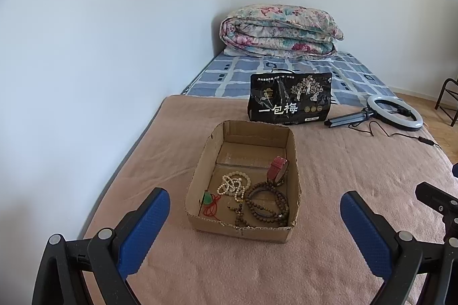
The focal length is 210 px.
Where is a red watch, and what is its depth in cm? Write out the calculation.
Location: (278, 169)
Opposite edges: (272, 181), (282, 157)
Span in the image = sqrt((282 - 272)**2 + (181 - 157)**2) = 26 px
True span ~ 4.8 cm
Distance from the camera = focal length * true span / span in the image = 210 * 4.8 / 26 = 38.8 cm
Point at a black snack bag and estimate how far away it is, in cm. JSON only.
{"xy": [291, 98], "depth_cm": 55.1}
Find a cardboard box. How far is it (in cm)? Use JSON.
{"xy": [242, 227], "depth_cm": 26.5}
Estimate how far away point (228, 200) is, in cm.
36.7
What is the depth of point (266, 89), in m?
0.527
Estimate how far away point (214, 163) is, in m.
0.438
